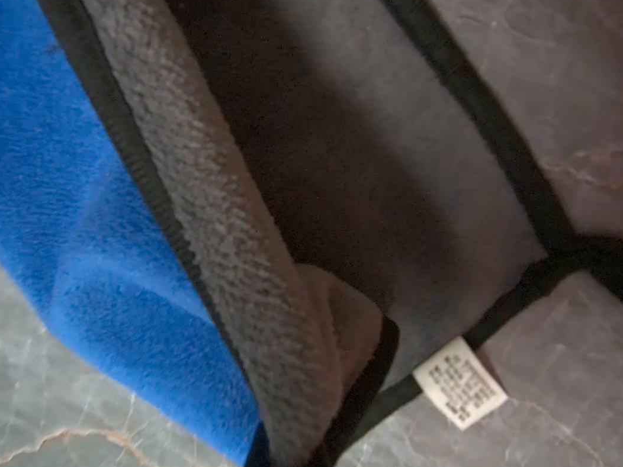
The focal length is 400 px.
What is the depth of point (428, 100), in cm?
12.8
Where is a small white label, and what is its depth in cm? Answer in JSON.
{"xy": [461, 382], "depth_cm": 14.7}
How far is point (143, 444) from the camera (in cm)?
16.0
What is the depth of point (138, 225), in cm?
12.0
